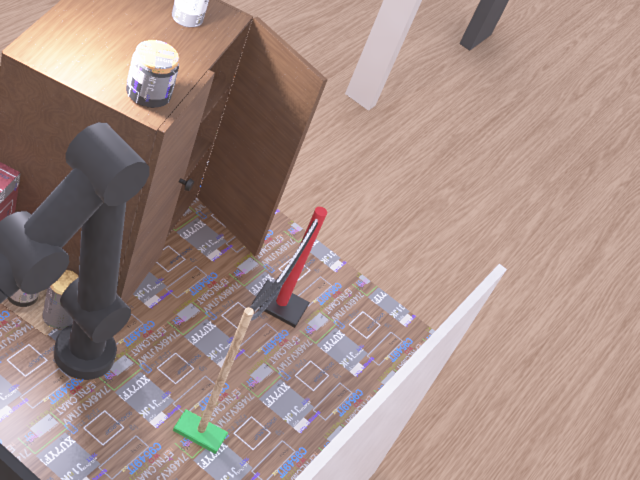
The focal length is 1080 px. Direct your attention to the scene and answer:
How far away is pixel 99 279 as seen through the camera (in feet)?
6.448

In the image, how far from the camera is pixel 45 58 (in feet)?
6.402

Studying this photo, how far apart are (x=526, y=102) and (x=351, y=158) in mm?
959

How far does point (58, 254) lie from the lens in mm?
1764

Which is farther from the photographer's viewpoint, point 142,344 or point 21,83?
point 142,344

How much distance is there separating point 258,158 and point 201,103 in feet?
1.069

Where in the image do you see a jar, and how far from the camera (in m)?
(153,74), 1.887 m

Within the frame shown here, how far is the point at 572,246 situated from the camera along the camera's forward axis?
386.0 cm

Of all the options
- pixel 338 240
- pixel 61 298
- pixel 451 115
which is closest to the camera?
pixel 61 298

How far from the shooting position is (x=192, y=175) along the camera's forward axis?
2559 millimetres

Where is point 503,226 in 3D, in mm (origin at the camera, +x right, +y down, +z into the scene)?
(652, -48, 3820)

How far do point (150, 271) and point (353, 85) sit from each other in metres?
1.796

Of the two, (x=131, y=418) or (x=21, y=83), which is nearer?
(x=21, y=83)

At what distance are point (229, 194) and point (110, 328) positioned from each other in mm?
542

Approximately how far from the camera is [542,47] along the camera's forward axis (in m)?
4.702

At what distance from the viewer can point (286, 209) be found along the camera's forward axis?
355.0 cm

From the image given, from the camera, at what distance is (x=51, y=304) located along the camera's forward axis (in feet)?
7.151

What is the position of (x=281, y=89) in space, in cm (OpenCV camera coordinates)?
(-8.0, -31.4, 224.8)
